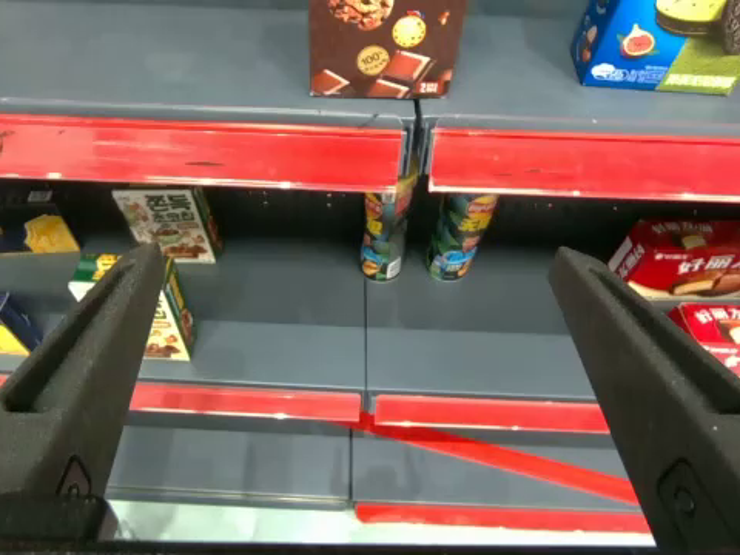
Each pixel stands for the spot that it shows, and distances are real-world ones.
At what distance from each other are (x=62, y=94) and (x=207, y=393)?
391 millimetres

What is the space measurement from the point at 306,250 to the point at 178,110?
0.42m

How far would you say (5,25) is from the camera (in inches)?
13.95

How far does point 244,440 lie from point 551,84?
763 mm

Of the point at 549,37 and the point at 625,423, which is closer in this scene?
the point at 625,423

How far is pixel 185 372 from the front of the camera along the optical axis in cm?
61.4

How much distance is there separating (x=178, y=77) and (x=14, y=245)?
52.5 cm

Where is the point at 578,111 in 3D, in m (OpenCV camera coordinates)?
(0.134, -0.107, 0.341)

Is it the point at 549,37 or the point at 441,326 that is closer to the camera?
the point at 549,37

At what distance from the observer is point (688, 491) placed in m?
0.08

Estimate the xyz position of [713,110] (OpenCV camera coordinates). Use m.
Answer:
(0.218, -0.107, 0.344)

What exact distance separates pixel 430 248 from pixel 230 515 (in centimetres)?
60.0

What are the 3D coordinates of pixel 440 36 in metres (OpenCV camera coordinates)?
(0.042, -0.146, 0.312)

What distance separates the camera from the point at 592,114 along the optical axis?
1.112 ft

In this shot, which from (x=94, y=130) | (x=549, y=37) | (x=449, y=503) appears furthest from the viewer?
(x=449, y=503)

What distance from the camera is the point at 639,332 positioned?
0.10m

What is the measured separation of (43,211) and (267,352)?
0.35m

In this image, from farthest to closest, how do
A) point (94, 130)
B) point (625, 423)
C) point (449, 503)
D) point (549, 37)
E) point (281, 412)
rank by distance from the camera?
point (449, 503) → point (281, 412) → point (549, 37) → point (94, 130) → point (625, 423)

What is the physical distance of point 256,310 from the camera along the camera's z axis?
667 millimetres

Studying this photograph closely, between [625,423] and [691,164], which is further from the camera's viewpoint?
[691,164]

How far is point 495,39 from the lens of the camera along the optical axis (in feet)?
1.27

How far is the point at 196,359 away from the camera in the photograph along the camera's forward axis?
624 millimetres

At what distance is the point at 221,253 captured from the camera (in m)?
0.72
